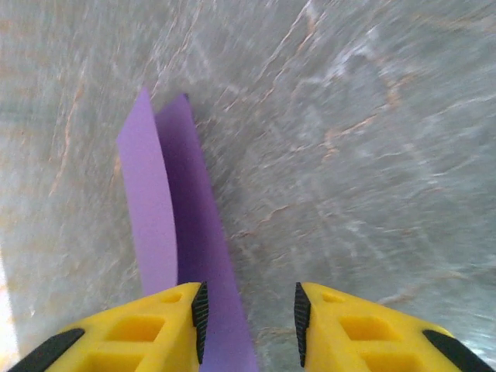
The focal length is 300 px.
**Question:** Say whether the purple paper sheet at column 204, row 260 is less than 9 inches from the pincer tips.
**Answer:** yes

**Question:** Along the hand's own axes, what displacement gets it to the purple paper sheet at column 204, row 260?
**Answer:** 1.2 inches to the left, 2.2 inches down and 3.3 inches forward

